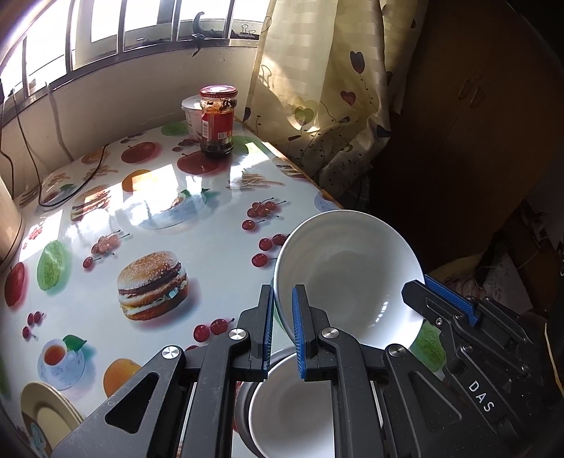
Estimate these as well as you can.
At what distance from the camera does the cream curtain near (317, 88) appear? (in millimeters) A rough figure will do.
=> Approximately 419 millimeters.
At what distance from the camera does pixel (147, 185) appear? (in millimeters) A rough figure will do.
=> Approximately 313 millimeters.
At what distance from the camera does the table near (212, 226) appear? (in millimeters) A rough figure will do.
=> Approximately 290 millimeters.
